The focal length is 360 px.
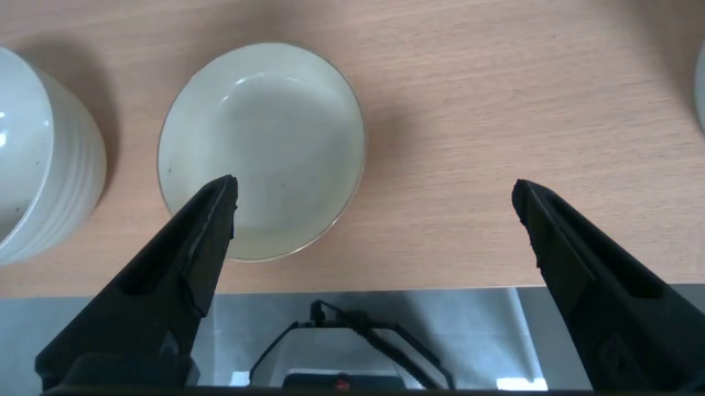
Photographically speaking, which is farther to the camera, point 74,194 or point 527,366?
point 527,366

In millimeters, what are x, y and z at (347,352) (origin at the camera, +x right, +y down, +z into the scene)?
(-12, 354, 822)

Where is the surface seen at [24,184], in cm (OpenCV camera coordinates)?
(-26.4, -1.1, 28.8)

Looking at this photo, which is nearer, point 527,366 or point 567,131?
point 567,131

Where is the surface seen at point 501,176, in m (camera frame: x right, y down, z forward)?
(0.098, -0.014, 0.237)

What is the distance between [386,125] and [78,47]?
0.313 metres

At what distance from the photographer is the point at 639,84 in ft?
0.763

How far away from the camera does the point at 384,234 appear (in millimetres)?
244

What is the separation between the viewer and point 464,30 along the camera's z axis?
26.6 cm

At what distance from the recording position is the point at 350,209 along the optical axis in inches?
9.97

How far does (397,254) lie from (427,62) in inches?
5.61

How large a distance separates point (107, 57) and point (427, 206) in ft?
1.060

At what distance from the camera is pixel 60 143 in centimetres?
21.7

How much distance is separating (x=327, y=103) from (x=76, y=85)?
0.812 feet

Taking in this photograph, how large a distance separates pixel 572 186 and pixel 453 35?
136 millimetres

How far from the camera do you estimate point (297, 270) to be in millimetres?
251

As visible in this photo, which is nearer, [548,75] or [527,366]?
[548,75]

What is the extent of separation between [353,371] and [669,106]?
738 millimetres

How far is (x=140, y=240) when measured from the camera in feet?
0.925

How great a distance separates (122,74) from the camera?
1.064 feet

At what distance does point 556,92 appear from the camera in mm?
242
